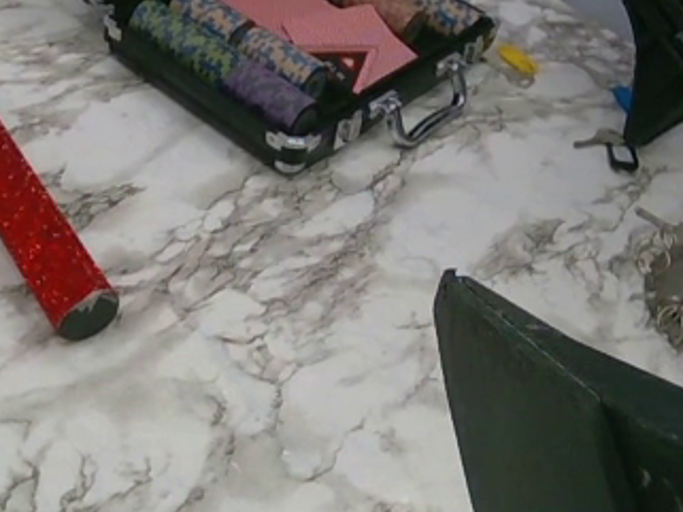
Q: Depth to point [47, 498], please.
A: 39.6 centimeters
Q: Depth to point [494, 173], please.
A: 66.0 centimeters
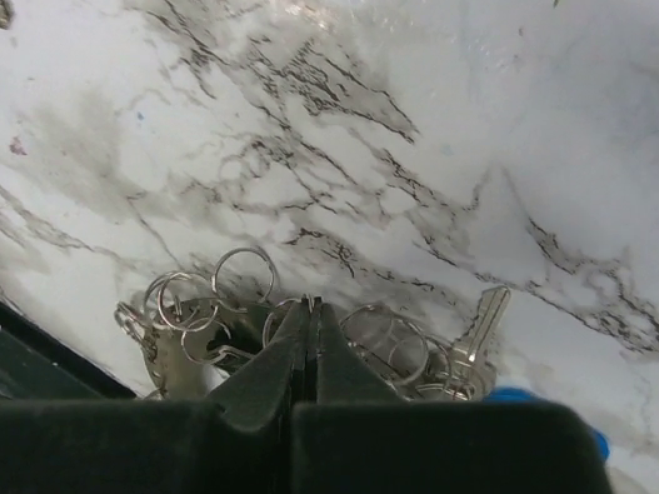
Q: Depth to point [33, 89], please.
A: 17.1 centimeters
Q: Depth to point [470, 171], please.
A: 13.5 centimeters
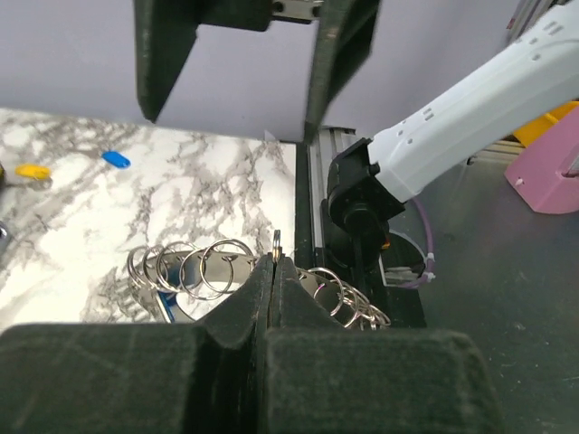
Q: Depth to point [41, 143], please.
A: 53.5 centimeters
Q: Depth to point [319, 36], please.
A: 13.4 centimeters
